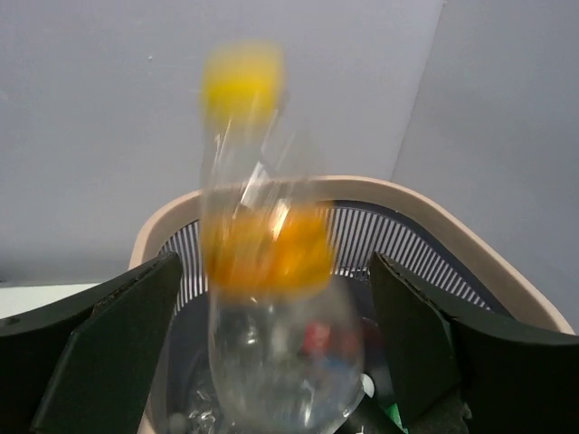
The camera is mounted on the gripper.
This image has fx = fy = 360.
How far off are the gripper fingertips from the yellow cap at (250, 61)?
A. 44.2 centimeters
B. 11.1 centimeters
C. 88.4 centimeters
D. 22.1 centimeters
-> A
